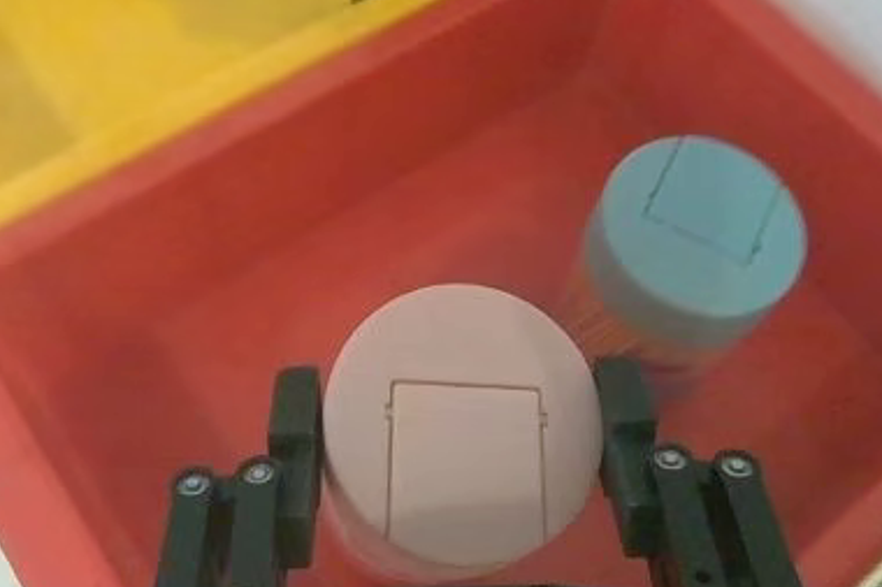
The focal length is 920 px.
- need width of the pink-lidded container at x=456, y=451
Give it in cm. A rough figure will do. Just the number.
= 5
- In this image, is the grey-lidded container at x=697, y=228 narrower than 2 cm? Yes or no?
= No
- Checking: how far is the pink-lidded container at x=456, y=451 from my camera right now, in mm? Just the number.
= 158
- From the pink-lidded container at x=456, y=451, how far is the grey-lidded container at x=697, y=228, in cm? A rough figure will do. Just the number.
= 9
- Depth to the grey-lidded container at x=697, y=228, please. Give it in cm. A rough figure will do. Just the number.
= 21
